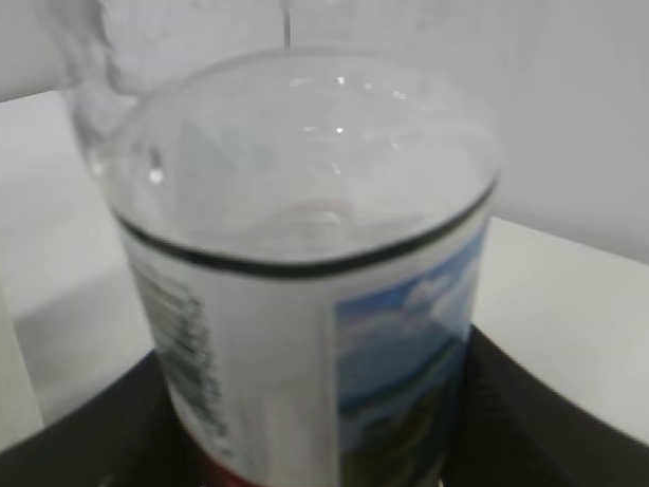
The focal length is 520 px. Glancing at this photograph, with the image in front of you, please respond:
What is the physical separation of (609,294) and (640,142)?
0.098m

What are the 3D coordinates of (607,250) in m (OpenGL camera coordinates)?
(0.202, -0.005, -0.373)

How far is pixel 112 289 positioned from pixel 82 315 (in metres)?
0.028

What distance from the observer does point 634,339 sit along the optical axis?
293 mm

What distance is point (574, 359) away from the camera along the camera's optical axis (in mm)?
282

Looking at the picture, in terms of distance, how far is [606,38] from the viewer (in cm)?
31.1

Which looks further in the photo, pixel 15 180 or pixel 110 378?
pixel 15 180

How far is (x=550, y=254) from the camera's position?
370 mm

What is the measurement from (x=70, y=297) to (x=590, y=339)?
32.5 cm

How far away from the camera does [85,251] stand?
402 mm

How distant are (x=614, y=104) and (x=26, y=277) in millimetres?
414

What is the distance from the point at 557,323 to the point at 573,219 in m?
0.107

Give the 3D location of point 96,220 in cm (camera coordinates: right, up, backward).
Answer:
(-19.5, 2.0, -44.6)

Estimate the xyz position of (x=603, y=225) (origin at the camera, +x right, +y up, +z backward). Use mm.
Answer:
(195, 13, -366)

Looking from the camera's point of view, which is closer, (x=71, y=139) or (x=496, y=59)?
(x=496, y=59)

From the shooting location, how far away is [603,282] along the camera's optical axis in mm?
339

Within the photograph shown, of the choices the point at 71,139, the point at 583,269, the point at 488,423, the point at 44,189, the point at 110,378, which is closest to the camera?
the point at 488,423

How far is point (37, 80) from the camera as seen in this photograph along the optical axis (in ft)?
2.663

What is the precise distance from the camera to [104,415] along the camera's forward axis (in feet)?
0.250

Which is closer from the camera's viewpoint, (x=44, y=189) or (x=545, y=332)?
(x=545, y=332)

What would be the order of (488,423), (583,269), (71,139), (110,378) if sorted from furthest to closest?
(71,139)
(583,269)
(110,378)
(488,423)

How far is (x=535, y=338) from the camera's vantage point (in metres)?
0.297

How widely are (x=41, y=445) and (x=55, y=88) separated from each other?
2.941ft
